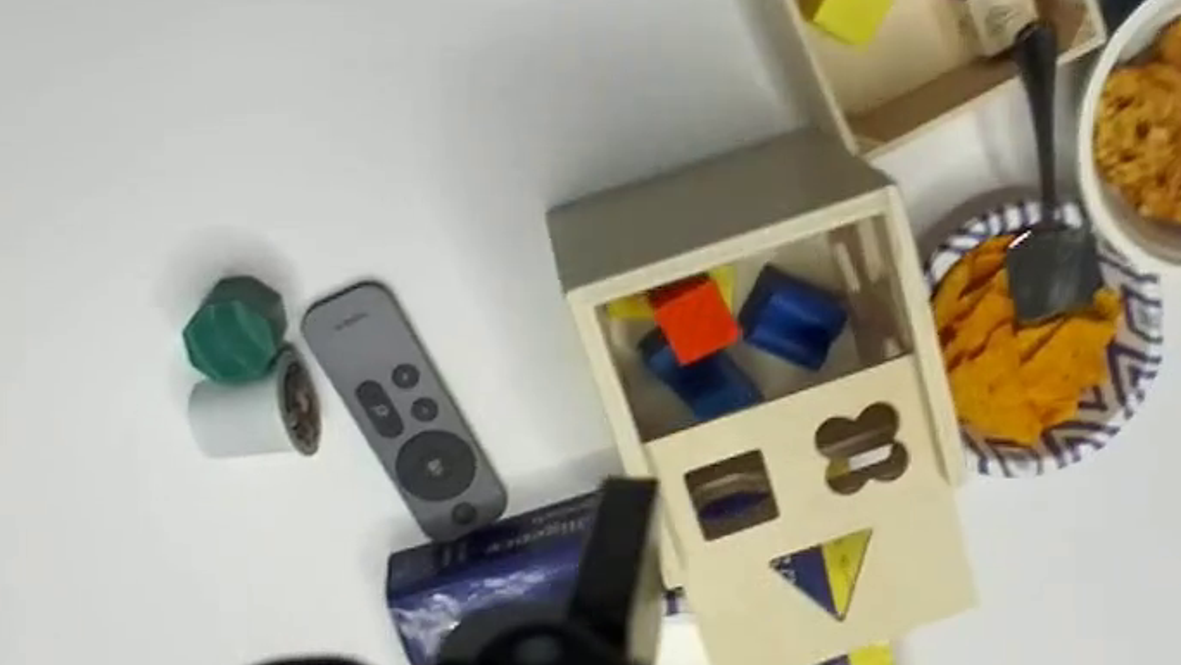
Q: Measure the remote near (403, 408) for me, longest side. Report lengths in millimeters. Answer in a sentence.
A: Tip to tip, the remote near (403, 408) measures about 139 millimetres.
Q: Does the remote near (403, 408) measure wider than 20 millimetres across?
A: yes
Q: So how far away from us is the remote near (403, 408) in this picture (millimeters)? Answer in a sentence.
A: Seen from the camera, the remote near (403, 408) lies at a depth of 629 millimetres.
